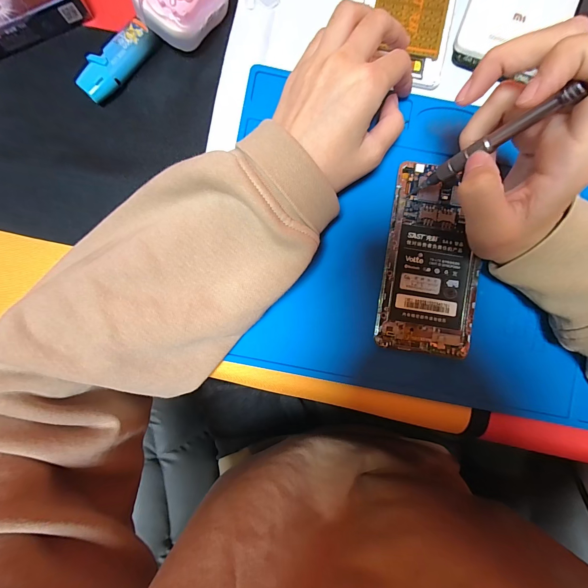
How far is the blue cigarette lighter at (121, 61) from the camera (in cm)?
22.5
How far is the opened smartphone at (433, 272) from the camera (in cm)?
22.3
